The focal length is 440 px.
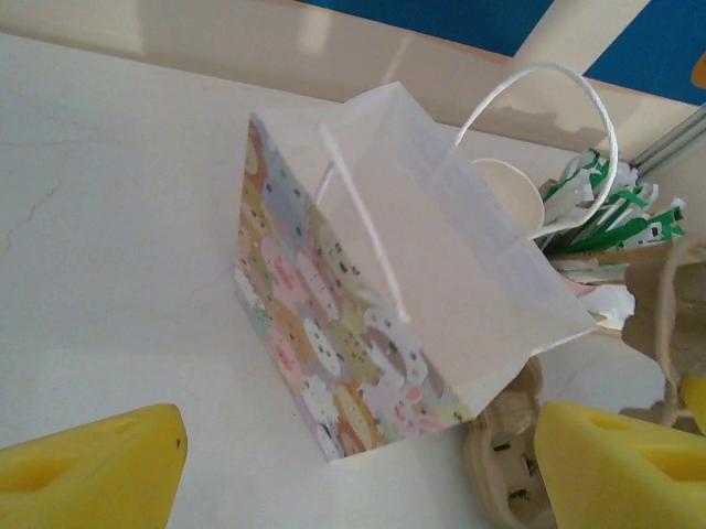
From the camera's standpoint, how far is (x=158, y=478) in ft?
0.272

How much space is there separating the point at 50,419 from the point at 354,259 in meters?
0.337

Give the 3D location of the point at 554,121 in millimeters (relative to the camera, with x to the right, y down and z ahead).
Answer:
(347, -246, 745)

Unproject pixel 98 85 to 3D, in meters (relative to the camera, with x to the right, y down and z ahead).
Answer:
(-0.324, -0.227, 0.546)

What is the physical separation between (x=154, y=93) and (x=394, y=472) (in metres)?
0.548

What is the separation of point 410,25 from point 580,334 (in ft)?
1.596

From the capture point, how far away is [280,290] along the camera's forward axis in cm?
35.4

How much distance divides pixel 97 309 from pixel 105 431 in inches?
16.14

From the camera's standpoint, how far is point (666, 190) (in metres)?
0.803

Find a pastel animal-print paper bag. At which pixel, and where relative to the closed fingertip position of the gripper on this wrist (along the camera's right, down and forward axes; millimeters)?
(364,332), offset (5, 5, 158)

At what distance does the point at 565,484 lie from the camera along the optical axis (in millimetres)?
82

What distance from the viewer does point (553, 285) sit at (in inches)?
10.23

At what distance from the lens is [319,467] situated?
1.396 feet

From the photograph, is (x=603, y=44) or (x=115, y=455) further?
(x=603, y=44)

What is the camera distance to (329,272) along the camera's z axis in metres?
0.254

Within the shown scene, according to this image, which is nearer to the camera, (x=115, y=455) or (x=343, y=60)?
(x=115, y=455)

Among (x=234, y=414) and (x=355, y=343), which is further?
(x=234, y=414)

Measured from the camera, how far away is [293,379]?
42.3cm
